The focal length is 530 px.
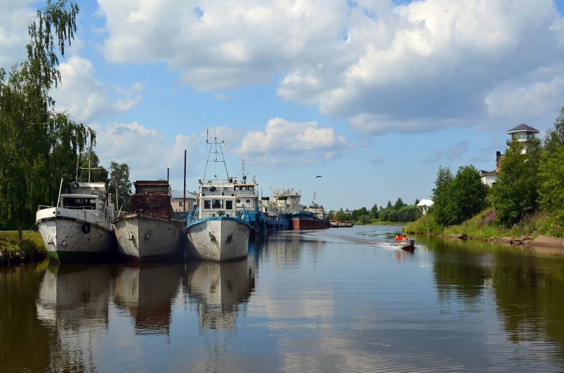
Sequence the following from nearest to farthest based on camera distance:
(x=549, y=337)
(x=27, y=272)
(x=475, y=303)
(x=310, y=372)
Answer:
(x=310, y=372) < (x=549, y=337) < (x=475, y=303) < (x=27, y=272)

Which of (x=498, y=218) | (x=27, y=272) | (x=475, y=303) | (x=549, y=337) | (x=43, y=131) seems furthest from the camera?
(x=498, y=218)

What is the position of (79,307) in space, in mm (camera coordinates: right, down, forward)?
(-6764, 4038, 17755)

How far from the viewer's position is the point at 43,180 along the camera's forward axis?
103ft

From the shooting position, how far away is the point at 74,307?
17723 mm

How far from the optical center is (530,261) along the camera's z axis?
32.6m

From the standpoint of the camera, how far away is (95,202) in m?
33.3

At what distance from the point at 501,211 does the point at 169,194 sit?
38.0 meters

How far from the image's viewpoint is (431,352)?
11624 mm

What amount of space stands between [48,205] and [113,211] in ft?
20.7

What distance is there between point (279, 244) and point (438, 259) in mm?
22054

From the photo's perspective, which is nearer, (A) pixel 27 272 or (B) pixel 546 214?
(A) pixel 27 272

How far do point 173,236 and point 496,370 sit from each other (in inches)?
1053

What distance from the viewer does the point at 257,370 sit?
413 inches

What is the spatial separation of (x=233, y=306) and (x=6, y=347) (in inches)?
287

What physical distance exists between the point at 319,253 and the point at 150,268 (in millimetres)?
15254

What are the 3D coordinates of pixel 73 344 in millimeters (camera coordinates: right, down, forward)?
(-4941, 3757, 12588)

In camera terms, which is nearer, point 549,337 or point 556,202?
point 549,337

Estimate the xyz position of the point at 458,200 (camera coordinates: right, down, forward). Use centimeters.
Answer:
(2522, 198, 7602)

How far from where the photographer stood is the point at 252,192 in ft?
232

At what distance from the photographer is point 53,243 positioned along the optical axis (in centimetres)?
3039

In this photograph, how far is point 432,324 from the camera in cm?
1452
